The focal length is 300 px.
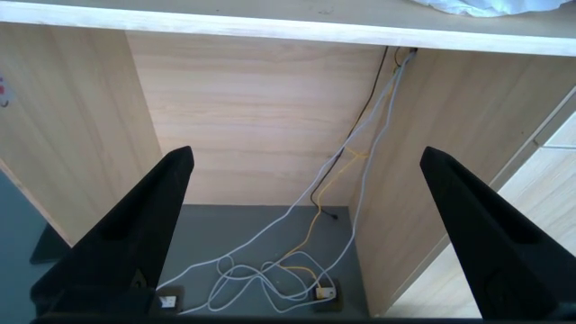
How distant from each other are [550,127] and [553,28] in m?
0.219

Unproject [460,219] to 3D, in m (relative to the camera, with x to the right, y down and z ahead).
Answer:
(0.054, 0.015, 0.094)

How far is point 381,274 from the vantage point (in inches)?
39.41

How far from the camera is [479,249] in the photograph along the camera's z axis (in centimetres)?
9.0

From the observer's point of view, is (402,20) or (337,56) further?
(337,56)

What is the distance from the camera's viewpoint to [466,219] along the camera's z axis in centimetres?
9.1

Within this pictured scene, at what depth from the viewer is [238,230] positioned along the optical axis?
4.122 ft

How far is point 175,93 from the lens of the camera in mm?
924

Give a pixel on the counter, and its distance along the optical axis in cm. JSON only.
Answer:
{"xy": [270, 25], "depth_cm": 24.9}

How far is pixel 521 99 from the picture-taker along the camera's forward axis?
48.5 centimetres

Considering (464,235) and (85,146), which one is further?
(85,146)

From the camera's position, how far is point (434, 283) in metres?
0.798

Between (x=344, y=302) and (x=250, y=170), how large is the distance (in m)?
0.609

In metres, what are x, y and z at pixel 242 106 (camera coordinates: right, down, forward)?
(-0.147, -0.204, 0.971)

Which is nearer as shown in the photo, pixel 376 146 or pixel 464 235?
pixel 464 235

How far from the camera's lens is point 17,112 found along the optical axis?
38.8 cm

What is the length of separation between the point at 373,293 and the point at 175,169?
1.108m

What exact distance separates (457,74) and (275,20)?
1.787 ft
